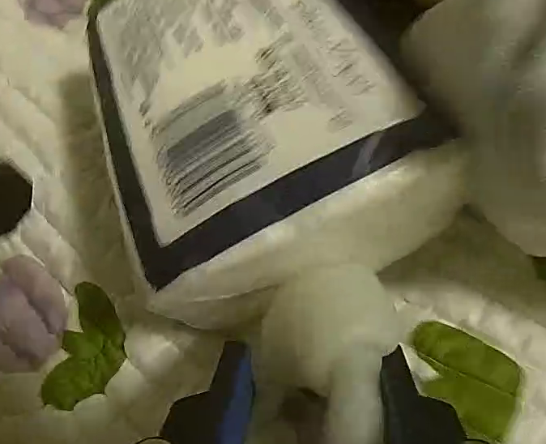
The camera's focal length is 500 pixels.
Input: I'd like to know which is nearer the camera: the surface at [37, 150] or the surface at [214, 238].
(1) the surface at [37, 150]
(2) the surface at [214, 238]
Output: 2
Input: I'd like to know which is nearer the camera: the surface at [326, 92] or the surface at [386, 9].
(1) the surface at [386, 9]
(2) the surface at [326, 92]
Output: 2
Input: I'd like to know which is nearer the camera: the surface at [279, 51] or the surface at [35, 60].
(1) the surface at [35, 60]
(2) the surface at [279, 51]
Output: 2
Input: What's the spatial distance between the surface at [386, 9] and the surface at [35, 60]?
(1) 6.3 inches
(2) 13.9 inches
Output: 1
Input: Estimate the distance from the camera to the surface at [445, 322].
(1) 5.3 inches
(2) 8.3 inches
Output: 1
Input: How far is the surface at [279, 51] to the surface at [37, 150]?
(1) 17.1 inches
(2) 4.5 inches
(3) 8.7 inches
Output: 2
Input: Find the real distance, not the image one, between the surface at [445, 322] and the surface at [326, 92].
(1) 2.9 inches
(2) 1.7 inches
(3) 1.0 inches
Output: 1
